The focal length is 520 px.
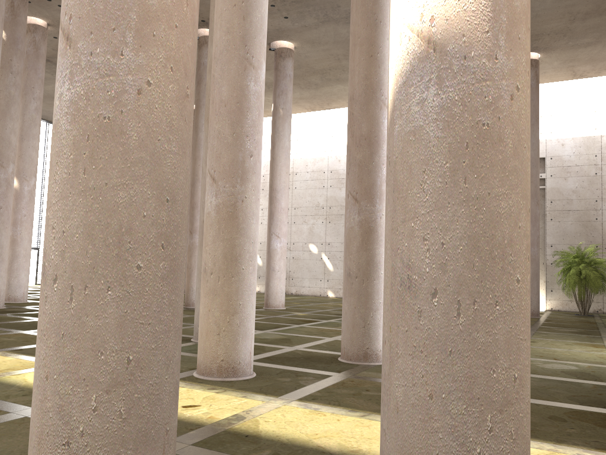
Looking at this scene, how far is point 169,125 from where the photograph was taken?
296cm

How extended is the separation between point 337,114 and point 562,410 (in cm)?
2650

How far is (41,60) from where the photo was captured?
19630 millimetres

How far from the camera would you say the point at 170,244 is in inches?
116

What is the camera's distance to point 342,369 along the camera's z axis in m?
8.23

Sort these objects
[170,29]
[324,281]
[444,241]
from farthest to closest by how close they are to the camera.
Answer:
1. [324,281]
2. [170,29]
3. [444,241]

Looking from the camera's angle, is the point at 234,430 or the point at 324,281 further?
the point at 324,281

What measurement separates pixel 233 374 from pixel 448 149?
17.6 feet

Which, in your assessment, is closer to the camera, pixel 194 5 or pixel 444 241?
pixel 444 241

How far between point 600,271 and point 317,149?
16.3 m

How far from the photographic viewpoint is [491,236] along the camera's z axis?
263cm

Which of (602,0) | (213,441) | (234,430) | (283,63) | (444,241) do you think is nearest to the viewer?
(444,241)

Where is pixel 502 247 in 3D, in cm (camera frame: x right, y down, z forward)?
(100, 10, 264)

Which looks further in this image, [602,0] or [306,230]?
[306,230]

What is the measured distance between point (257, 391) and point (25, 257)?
51.6 ft

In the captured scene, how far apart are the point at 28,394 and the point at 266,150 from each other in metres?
27.8

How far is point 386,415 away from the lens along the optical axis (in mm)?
2846

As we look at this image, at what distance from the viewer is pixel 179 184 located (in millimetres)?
3028

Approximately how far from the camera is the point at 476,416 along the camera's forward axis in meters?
2.55

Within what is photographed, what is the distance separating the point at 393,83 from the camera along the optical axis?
2.99 meters

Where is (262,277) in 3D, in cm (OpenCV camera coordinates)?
(-249, 307, 3226)

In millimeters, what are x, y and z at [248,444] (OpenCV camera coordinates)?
(-472, 1889, 4572)

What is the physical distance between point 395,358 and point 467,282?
1.85ft
